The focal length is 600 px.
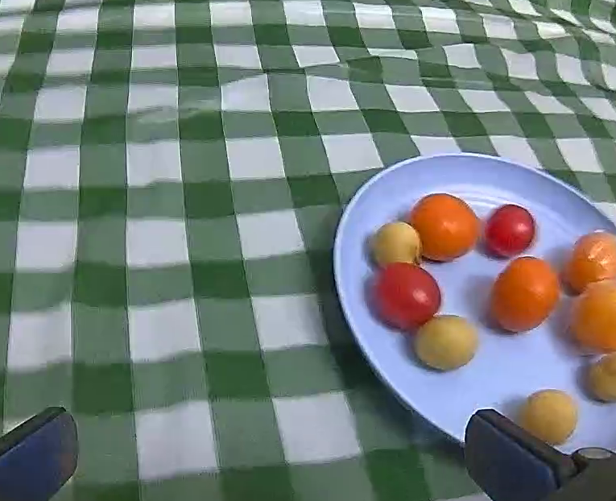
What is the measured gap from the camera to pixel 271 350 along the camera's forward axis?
273mm

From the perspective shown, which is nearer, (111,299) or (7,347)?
(7,347)

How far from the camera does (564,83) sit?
48.5cm

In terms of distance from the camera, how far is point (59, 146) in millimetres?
335

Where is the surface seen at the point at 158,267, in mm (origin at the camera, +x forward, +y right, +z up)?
(297, -76, -8)

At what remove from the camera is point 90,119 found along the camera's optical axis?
13.87 inches

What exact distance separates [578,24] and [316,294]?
473 millimetres

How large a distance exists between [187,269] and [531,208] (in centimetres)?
21.2

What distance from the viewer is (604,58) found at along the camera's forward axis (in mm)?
513

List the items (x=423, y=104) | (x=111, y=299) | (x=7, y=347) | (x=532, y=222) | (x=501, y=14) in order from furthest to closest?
(x=501, y=14), (x=423, y=104), (x=532, y=222), (x=111, y=299), (x=7, y=347)

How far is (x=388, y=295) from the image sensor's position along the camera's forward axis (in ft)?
0.92

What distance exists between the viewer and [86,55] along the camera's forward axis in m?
0.40

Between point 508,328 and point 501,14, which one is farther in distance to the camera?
point 501,14

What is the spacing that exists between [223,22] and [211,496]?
360 mm

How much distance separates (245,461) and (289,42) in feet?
1.08

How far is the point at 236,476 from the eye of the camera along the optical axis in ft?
0.74

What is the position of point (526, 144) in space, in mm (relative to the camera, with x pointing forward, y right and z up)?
(408, 158, 77)

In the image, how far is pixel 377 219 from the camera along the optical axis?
0.32 m

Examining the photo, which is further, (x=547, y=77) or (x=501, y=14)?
(x=501, y=14)

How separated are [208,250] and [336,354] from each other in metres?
0.09

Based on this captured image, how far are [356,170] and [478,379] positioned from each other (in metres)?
0.15

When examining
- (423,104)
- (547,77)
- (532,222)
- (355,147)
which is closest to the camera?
(532,222)

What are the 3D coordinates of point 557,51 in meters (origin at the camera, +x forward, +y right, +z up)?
(0.498, 0.232, 0.184)
